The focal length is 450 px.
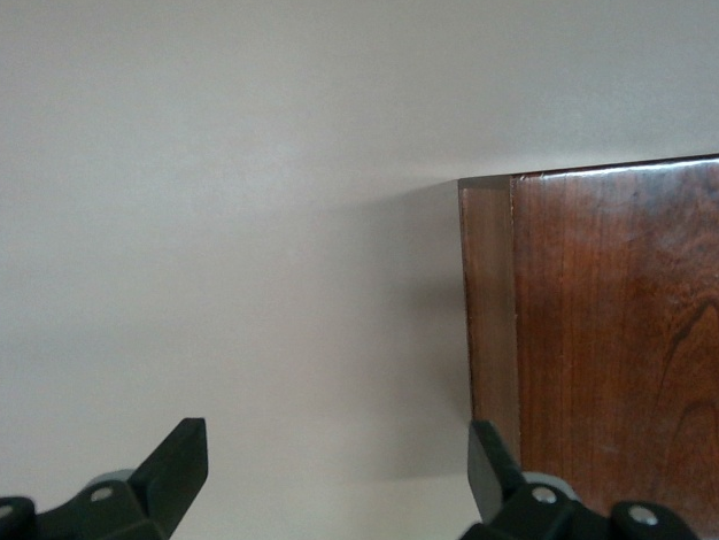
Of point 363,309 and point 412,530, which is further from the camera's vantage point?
point 412,530

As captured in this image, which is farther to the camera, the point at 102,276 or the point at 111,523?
the point at 102,276

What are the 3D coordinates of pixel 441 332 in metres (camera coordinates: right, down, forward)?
(0.108, 0.082, 0.584)

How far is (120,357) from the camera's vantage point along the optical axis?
60.1 cm

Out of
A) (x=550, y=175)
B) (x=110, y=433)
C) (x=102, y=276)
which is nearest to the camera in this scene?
(x=550, y=175)

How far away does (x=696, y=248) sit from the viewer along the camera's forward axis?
0.345 meters

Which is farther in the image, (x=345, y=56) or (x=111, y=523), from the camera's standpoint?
(x=345, y=56)

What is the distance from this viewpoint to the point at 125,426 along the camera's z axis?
619mm

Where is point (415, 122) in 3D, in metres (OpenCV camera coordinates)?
(0.067, -0.178, 0.539)

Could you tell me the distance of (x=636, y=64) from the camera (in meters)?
0.521

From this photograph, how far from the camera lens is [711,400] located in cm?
36.7

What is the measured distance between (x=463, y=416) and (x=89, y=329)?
519 mm

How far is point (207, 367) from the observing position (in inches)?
23.65

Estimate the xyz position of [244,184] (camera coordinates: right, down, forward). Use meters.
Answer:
(-0.144, -0.106, 0.557)

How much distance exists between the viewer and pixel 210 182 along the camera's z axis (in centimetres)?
55.8

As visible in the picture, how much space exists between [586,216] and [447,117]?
25.0cm

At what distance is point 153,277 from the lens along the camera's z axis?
58.1 cm

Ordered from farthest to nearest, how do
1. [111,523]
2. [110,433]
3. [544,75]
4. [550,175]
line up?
[110,433], [544,75], [550,175], [111,523]

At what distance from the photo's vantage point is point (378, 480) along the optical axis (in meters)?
0.625

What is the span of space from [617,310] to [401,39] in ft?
1.252

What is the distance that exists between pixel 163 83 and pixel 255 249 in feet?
0.744

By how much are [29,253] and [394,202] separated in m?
0.477

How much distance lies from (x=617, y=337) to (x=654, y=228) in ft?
0.301
